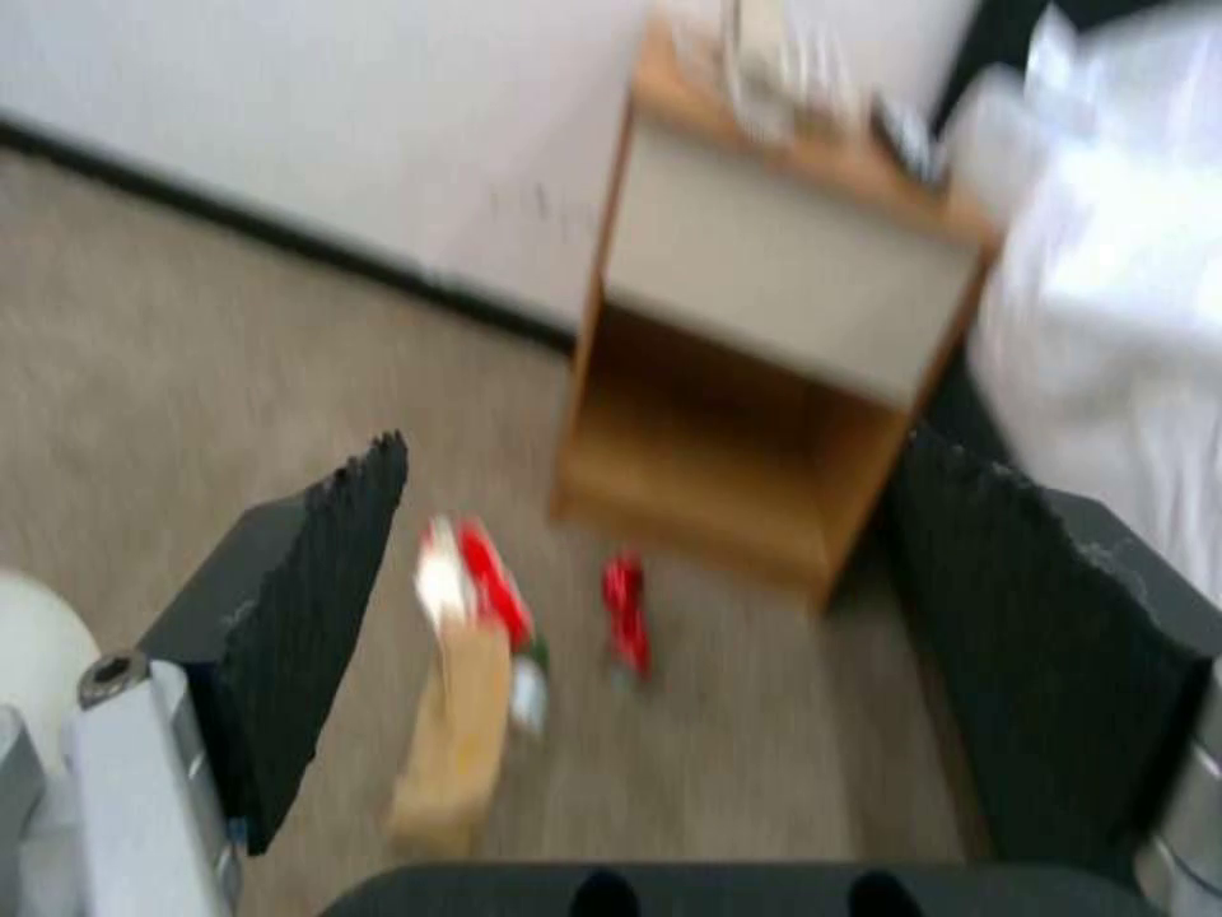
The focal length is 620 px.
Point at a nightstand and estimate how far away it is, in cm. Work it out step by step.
Location: (783, 303)
Edges: (595, 264), (934, 383)
Apparent size = sqrt((934 - 595)^2 + (383 - 264)^2) = 359 px
Actual size: about 38.3 cm
Distance = focal length * actual size / apparent size = 620 * 38.3 / 359 = 66.1 cm
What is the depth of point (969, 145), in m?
0.724
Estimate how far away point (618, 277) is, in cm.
65.4
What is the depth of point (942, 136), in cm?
79.5
